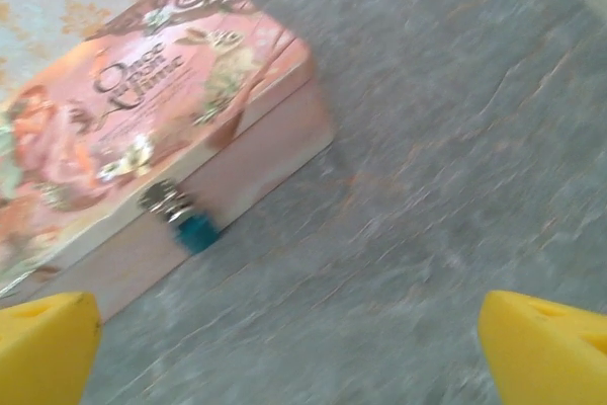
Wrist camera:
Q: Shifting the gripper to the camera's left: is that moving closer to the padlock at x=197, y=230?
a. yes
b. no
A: a. yes
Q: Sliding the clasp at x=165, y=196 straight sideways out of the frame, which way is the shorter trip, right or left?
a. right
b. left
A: b. left
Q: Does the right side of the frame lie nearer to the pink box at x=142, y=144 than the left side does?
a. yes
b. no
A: b. no
